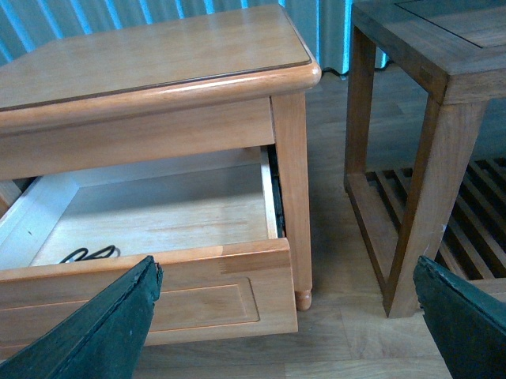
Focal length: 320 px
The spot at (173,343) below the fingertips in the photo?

Yes.

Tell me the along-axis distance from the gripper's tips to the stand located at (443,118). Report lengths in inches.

10.0 in.

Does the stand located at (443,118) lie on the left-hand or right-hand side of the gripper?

Right.

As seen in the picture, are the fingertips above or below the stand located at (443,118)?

Below.

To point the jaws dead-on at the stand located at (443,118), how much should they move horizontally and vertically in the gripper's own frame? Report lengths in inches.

7.6 in to the right, then 1.1 in down.

